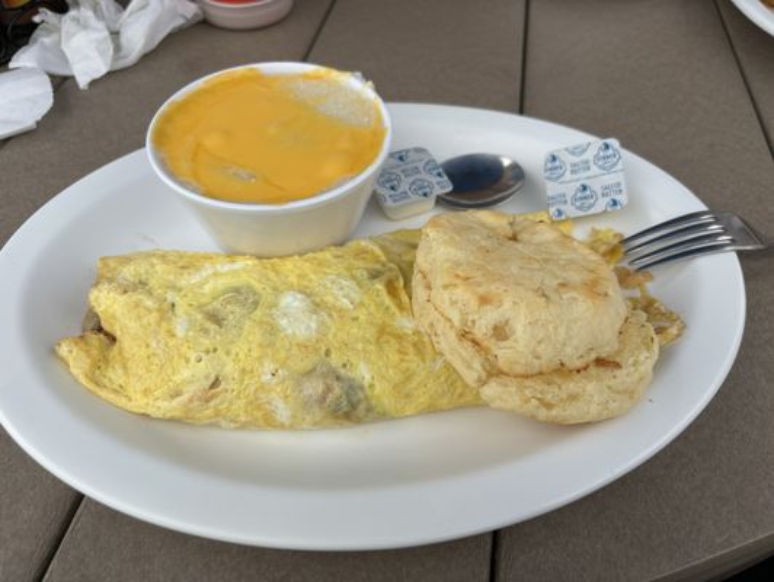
How much is the width of the biscuit at (512,296)? Answer: The real width of the biscuit at (512,296) is roughly 8.4 centimeters.
If you stretched a string from the fork at (691,239) straight to the biscuit at (512,296), how long would it be? Answer: In the real scene, the fork at (691,239) and the biscuit at (512,296) are separated by 12.6 centimeters, point to point.
Which sits in front relative to the camera, the fork at (691,239) or the biscuit at (512,296)? Answer: Comparing the fork at (691,239) with the biscuit at (512,296), the nearer to the camera is the biscuit.
Before I go further, how long is the melted cheese at (268,136)? Answer: Along its longest axis, the melted cheese at (268,136) measures 10.7 centimeters.
